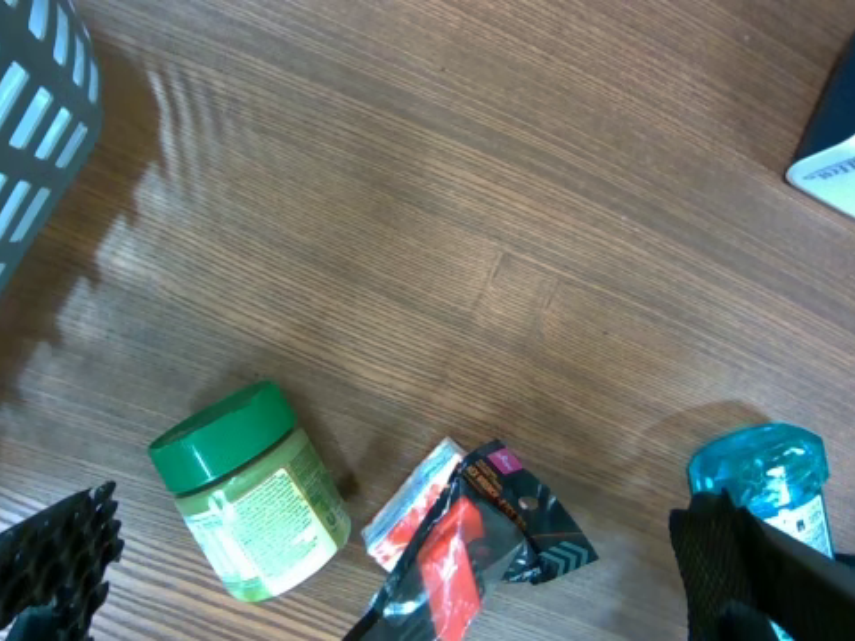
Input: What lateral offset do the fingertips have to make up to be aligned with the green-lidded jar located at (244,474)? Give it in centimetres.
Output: It's 6.3 cm to the left.
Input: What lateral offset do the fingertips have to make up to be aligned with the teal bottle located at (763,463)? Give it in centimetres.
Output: It's 20.8 cm to the right.
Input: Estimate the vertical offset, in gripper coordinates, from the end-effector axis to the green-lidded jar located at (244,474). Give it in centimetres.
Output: It's 9.3 cm down in the gripper's frame.
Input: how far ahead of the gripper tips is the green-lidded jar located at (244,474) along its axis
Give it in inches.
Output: Close to 4.7 in.
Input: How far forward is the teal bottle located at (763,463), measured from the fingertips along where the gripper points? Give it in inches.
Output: 7.2 in or so.
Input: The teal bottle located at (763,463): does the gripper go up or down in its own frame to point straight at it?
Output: You'd move down.
